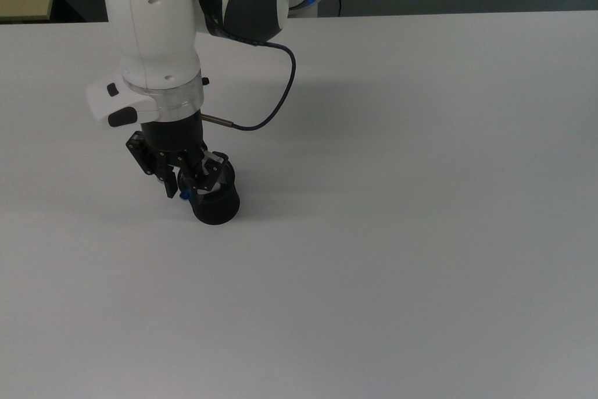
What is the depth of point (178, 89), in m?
0.58
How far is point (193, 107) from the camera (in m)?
0.61
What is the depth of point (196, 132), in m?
0.65
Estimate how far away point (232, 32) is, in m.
0.60
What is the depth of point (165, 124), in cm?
62.1
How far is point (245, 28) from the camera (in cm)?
58.6
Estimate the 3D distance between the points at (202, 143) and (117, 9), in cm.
21.2
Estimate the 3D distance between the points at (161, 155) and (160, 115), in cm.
9.9
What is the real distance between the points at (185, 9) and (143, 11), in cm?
4.4
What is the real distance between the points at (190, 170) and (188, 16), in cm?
22.6
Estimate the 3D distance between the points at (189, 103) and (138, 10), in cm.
12.6
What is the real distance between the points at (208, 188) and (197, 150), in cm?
6.7
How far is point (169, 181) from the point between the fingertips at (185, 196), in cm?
3.6
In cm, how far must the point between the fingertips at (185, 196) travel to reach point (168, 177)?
4.3
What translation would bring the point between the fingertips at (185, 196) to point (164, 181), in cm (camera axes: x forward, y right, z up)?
-3.2, -2.1, 2.1
